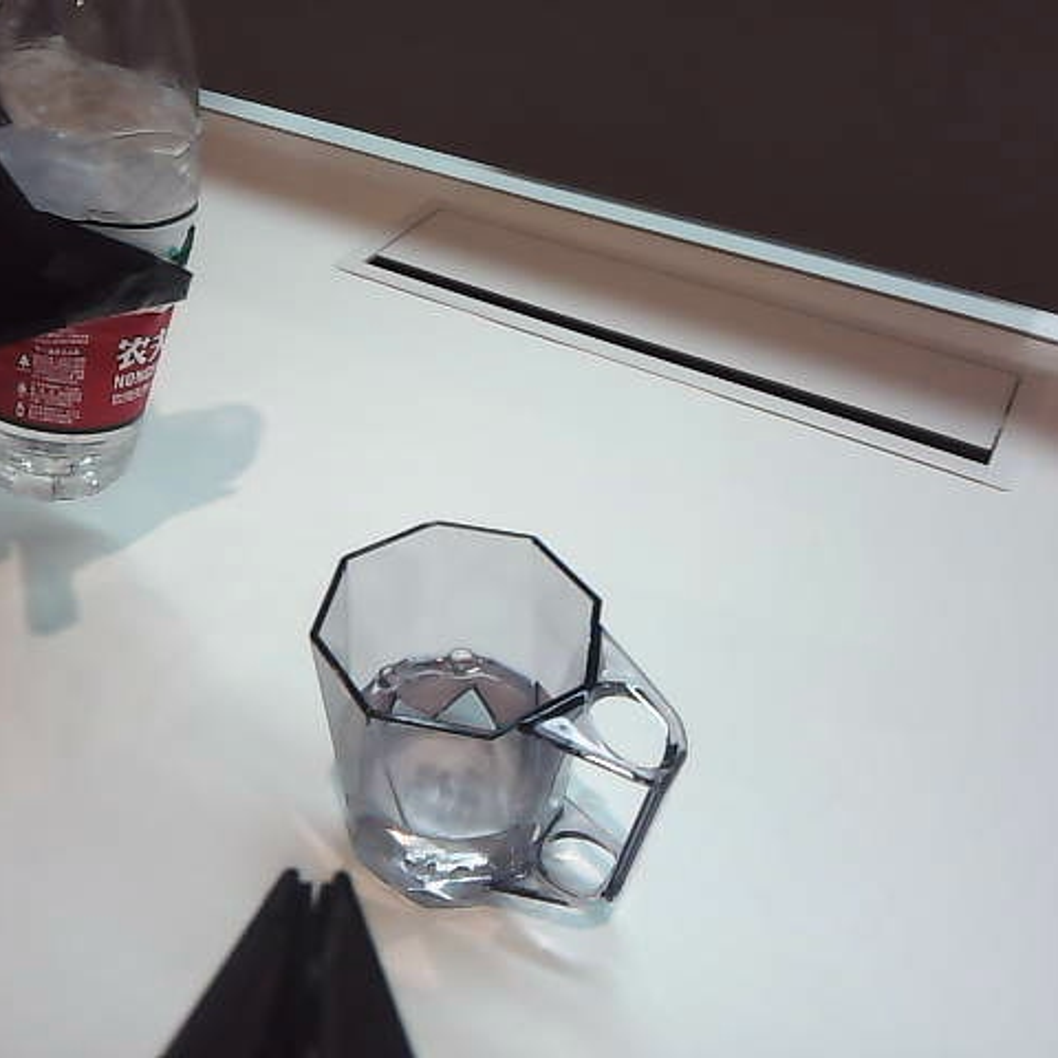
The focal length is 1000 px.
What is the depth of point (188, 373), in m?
0.541
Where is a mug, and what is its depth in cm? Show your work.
Position in the image: (468, 660)
Edge pixels: (465, 524), (540, 900)
Span in the image = √((540 − 465)² + (900 − 524)²) = 383 px
Real span ≈ 12.2 cm
Distance = focal length × real span / span in the image = 1000 × 12.2 / 383 = 31.9 cm
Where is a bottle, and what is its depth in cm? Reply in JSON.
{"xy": [84, 109], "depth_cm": 29.8}
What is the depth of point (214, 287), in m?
0.611
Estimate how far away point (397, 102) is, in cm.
70.3
